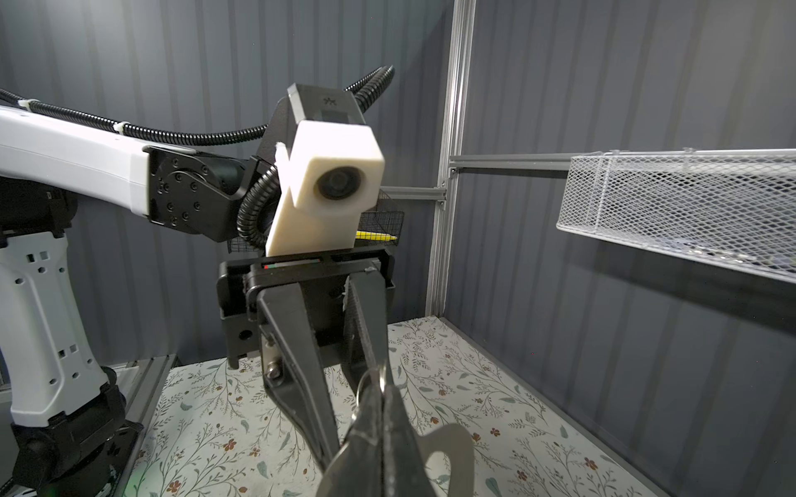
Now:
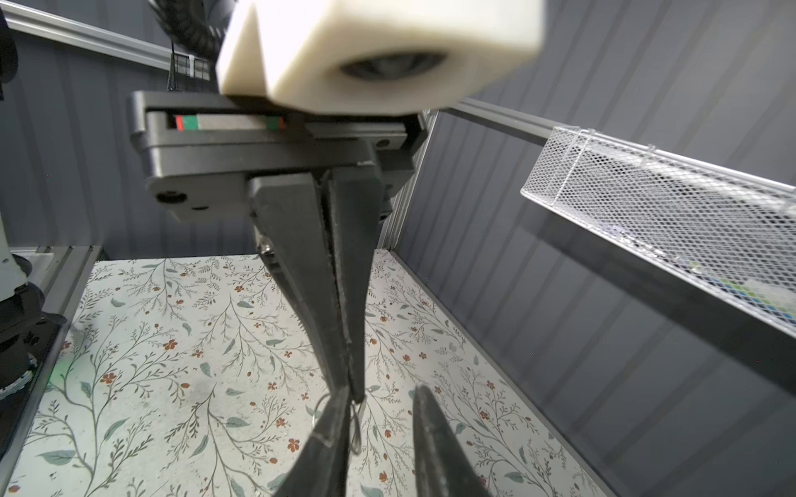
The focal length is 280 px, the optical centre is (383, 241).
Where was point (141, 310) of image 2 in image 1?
[205, 411]
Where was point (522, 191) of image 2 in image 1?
[559, 226]
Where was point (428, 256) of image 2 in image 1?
[480, 315]
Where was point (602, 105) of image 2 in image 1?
[618, 126]
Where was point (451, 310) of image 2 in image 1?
[519, 373]
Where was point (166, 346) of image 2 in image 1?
[226, 446]
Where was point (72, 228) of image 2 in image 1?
[154, 341]
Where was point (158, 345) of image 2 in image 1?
[219, 446]
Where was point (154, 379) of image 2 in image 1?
[214, 485]
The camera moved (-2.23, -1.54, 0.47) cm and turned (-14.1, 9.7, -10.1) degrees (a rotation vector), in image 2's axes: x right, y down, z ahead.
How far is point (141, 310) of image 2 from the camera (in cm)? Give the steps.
Match in image 1: (205, 411)
Lens distortion: small, but non-square pixels can throw off triangulation
Depth by eye ≈ 49.2 cm
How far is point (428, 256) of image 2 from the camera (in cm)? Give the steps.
Match in image 1: (480, 315)
Lens distortion: small
With the camera's turn undone = (480, 315) rotated by (14.1, -9.7, 10.1) degrees = (419, 254)
Shift in x = 419 - 428 = -9 px, too small to triangulate
Depth by eye ≈ 85.3 cm
